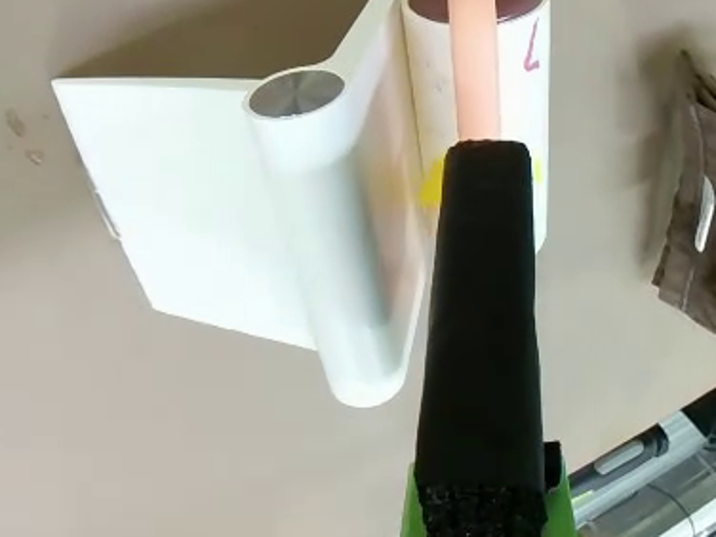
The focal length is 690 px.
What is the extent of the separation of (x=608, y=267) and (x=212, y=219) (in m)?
0.253

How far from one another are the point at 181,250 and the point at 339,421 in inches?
6.64

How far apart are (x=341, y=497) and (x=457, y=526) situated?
1.086 feet

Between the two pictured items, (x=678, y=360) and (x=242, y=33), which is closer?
(x=242, y=33)

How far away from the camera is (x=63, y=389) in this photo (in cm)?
28.0

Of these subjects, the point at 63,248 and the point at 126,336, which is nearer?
the point at 63,248

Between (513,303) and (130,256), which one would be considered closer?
(513,303)

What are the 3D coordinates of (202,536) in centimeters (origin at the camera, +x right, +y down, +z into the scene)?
(-9.5, 15.8, 38.4)

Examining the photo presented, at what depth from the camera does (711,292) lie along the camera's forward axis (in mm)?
332

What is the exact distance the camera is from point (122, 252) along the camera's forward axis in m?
0.254

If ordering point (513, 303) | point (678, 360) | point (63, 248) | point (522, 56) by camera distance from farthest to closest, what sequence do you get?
1. point (678, 360)
2. point (63, 248)
3. point (522, 56)
4. point (513, 303)

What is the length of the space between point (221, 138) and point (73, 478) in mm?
217

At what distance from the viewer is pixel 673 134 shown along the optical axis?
33.2 cm

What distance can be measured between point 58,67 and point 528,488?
0.624 feet

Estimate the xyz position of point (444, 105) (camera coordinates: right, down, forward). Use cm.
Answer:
(2.4, -4.7, 19.3)

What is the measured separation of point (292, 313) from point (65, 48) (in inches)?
4.52

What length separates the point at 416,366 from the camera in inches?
14.24

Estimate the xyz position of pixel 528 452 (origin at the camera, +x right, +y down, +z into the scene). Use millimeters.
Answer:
(25, 27, 96)

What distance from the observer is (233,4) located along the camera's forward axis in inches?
8.45

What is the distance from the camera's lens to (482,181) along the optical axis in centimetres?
13.8

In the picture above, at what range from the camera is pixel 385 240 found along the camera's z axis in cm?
18.9

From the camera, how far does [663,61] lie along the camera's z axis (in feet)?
0.985

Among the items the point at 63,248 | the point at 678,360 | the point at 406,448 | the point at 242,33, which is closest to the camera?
the point at 242,33
